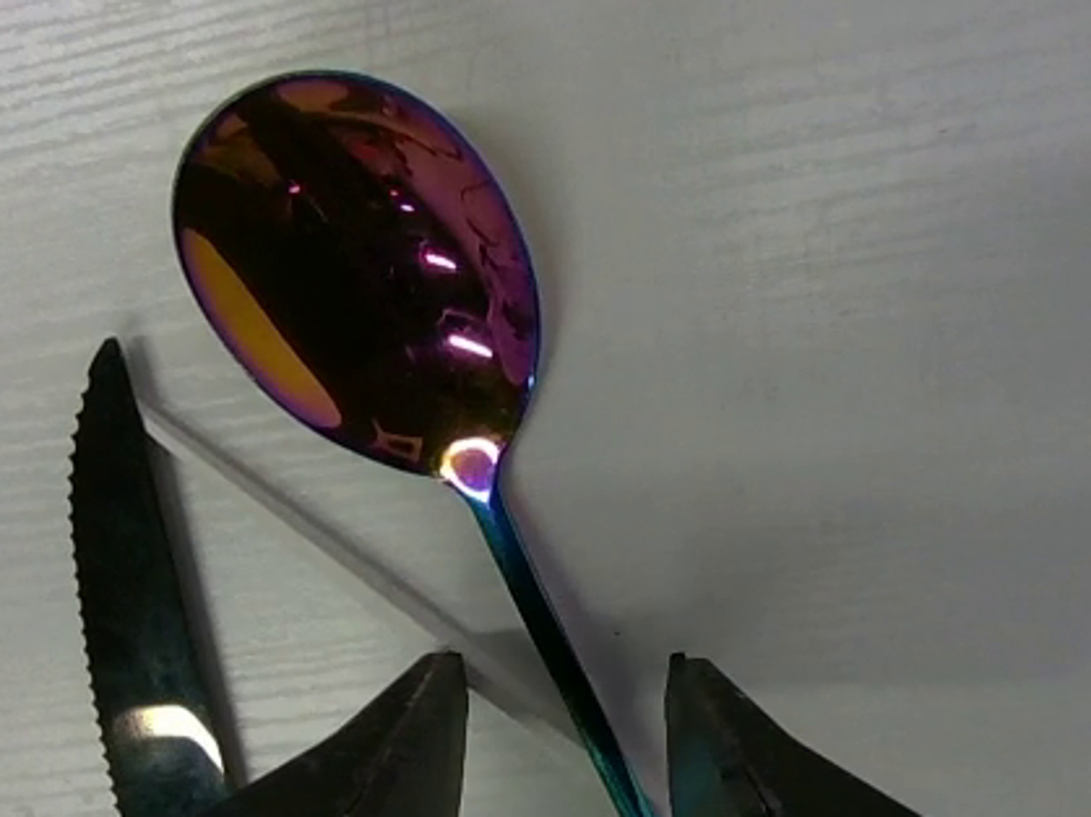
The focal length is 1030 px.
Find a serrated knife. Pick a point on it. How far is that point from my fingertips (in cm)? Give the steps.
Where the fingertips would meet: at (561, 678), depth: about 14.9 cm
Serrated knife: at (157, 709), depth: about 15.4 cm
Ahead = object depth - fingertip depth = 15.4 - 14.9 = 0.5 cm
Right of the fingertips: about -6.1 cm
Down from the fingertips: about 0.6 cm
Distance = sqrt(ahead^2 + right^2 + down^2) = sqrt(0.5^2 + (-6.1)^2 + 0.6^2) = 6.1 cm
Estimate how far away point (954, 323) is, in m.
0.14
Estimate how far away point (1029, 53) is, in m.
0.12
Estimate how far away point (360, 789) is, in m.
0.09
